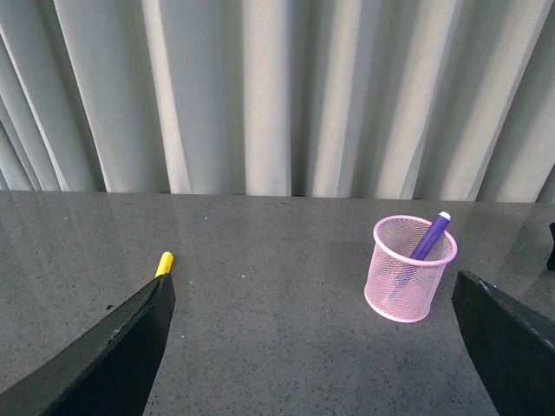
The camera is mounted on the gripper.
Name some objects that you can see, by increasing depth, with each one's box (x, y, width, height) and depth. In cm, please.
1. pink mesh pen holder: [364, 216, 93, 106], 38.2 cm
2. purple marker: [410, 211, 41, 49], 38.5 cm

